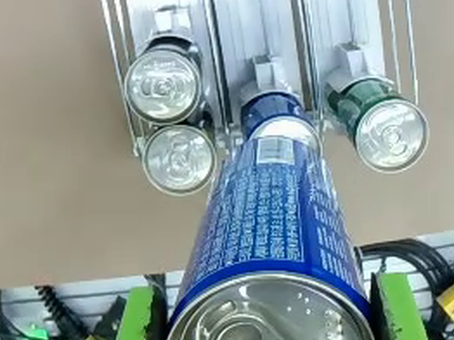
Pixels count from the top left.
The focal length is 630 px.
the green can @ 385,125 grip opening	46 millimeters
depth of the green can @ 385,125	413 millimeters
